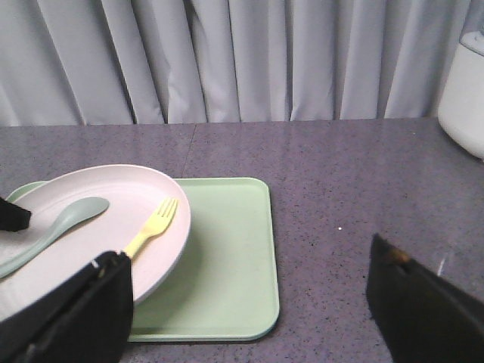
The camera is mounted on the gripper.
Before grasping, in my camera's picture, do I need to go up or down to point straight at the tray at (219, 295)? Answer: down
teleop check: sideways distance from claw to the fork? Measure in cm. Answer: left 10.5
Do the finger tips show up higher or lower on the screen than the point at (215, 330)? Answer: higher
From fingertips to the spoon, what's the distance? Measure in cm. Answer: 43.8
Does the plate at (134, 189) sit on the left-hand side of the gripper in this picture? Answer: yep
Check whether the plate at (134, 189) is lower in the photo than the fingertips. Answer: nope
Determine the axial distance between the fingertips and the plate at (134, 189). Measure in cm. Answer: 38.5
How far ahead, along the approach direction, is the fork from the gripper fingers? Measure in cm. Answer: 31.0
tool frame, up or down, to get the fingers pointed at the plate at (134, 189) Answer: down
